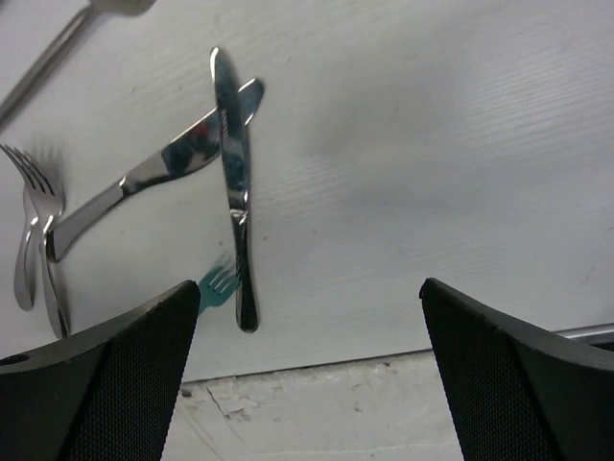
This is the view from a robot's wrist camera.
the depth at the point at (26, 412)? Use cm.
6.1 centimeters

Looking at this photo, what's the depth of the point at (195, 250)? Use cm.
25.8 centimeters

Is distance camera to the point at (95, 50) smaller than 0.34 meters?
yep

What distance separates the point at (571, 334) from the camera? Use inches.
8.9 inches

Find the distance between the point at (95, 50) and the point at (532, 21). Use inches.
8.8 inches

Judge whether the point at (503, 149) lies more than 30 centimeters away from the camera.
nope

